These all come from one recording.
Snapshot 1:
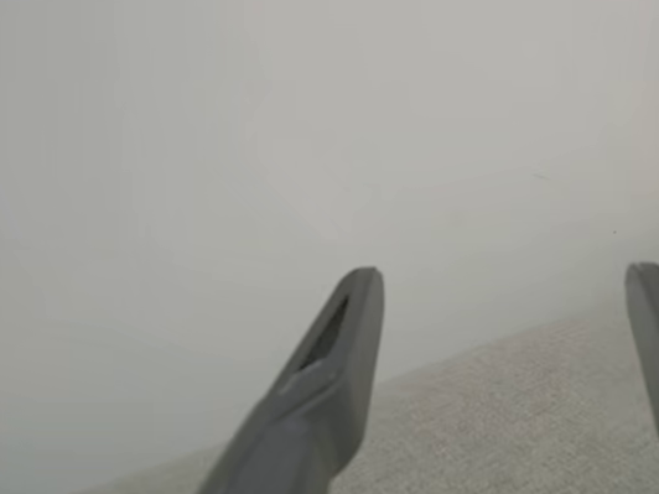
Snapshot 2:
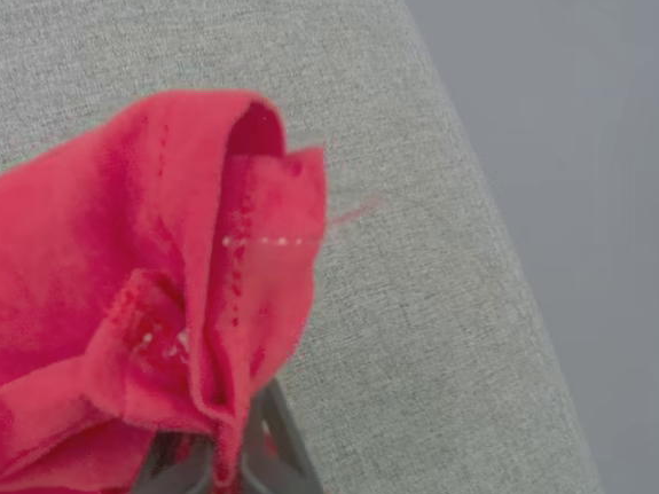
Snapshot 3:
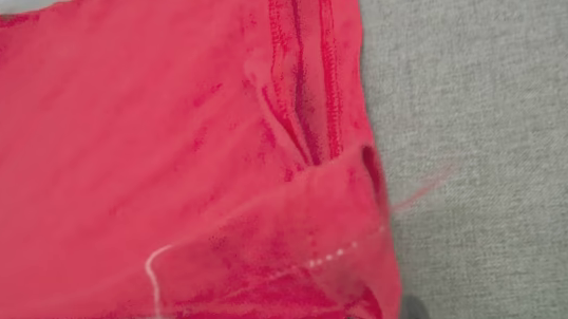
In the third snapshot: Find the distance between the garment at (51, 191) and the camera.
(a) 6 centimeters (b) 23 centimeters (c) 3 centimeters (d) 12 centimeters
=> (b)
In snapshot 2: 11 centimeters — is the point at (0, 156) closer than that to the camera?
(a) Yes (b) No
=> (b)
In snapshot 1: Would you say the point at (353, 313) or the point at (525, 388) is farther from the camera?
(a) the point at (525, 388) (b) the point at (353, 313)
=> (a)
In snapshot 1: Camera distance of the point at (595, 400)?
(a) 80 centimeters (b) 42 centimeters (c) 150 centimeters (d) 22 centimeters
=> (d)
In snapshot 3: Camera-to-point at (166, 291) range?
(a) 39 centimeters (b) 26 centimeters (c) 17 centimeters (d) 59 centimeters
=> (c)
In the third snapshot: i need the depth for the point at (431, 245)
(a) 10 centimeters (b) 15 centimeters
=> (b)
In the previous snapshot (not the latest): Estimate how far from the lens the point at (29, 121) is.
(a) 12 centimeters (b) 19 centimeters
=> (b)
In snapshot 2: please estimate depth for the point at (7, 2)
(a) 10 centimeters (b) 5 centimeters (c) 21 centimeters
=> (c)
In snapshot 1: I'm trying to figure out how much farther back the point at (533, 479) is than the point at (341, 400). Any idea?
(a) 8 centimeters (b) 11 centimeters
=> (b)
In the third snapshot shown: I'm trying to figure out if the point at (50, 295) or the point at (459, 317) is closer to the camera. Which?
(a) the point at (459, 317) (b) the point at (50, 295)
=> (a)
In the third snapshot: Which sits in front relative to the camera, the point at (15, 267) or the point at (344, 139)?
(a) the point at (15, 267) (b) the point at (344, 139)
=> (b)
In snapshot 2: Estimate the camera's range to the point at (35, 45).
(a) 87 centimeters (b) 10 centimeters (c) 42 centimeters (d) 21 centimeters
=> (d)
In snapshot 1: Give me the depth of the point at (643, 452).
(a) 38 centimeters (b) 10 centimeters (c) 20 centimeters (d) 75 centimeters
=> (c)
